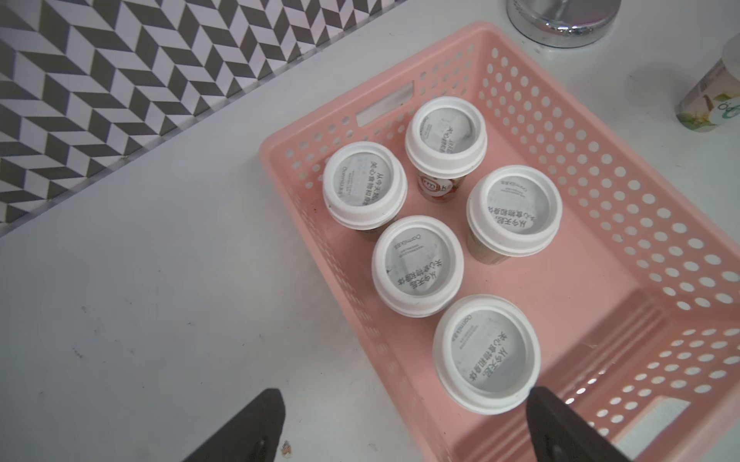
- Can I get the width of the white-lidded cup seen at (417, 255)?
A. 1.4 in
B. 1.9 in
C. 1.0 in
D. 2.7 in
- D.
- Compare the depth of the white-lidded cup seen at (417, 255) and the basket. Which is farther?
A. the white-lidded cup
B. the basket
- B.
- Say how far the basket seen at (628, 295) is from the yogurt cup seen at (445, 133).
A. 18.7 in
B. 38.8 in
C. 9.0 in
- C.
